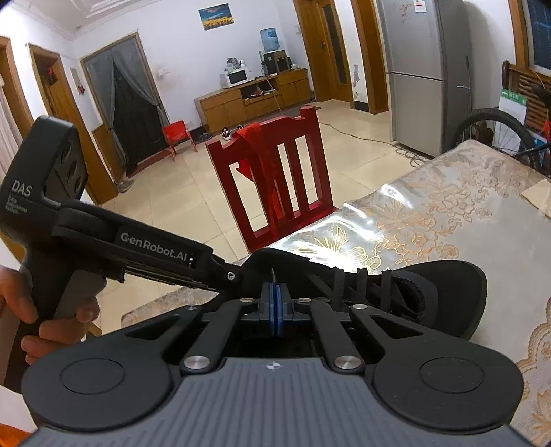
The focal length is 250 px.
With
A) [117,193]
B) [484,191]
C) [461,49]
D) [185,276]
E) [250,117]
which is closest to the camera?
[185,276]

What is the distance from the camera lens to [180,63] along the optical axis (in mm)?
2930

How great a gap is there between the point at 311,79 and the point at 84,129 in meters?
3.208

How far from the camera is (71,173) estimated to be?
0.132 m

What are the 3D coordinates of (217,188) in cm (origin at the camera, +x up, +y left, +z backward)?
(29.7, 47.7, -211.6)

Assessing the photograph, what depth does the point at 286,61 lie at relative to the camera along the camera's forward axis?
10.863ft

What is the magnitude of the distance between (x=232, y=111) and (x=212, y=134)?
425mm

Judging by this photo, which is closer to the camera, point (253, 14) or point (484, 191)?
point (484, 191)

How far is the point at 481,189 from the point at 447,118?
1.568 metres

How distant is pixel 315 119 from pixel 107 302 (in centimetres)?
160.4

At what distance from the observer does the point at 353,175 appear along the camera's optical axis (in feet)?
5.966

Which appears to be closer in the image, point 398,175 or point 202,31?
point 398,175

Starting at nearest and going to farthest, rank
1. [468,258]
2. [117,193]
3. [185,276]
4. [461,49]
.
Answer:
1. [185,276]
2. [468,258]
3. [461,49]
4. [117,193]

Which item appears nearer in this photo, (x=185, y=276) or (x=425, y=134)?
(x=185, y=276)

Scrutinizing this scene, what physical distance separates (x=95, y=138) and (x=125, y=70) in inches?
42.67

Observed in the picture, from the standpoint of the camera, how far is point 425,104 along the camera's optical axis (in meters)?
1.507

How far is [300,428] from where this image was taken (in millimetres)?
36

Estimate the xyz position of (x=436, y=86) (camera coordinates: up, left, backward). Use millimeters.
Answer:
(957, -1128, -1329)

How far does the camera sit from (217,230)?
1.670 m

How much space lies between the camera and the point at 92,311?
12.6cm

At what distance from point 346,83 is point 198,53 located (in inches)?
84.82

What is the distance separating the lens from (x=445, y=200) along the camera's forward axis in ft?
1.119

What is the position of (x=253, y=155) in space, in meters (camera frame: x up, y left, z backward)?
(0.199, 0.059, -0.721)
